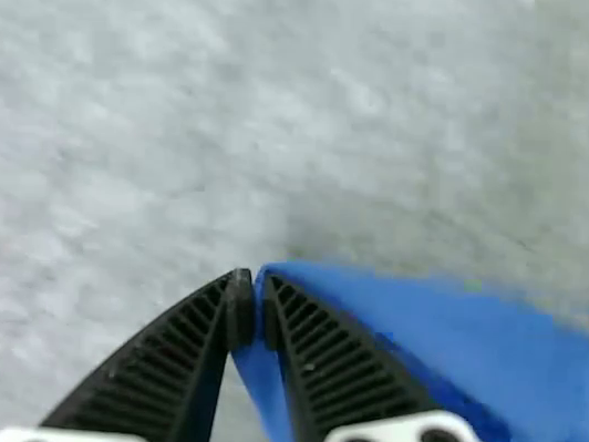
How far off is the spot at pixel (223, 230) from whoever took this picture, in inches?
5.5 in
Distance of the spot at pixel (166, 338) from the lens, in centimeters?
10.3 cm
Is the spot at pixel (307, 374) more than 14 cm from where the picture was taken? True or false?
false
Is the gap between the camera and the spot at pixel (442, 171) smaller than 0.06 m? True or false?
false
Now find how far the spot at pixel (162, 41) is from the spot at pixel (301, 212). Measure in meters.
0.059 m
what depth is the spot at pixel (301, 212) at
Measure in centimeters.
14.1 cm
